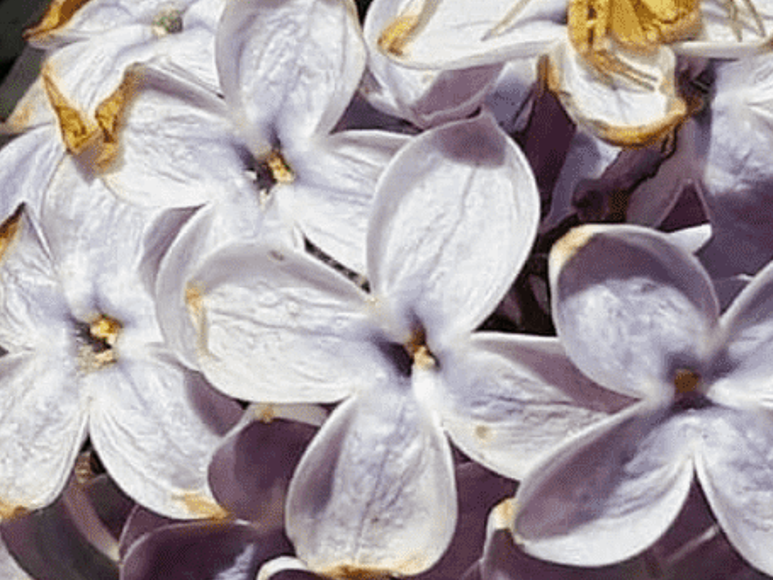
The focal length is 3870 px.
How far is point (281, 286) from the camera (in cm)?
16.5
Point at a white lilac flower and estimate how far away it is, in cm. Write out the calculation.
Location: (378, 346)
Edges: (304, 562), (451, 125)
Span in the image = sqrt((451 - 304)**2 + (562 - 125)**2) = 461 px
Real span ~ 2.0 cm
Distance = focal length * real span / span in the image = 3870 * 2.0 / 461 = 16.8 cm
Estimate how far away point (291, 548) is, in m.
0.17
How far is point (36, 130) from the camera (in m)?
0.18
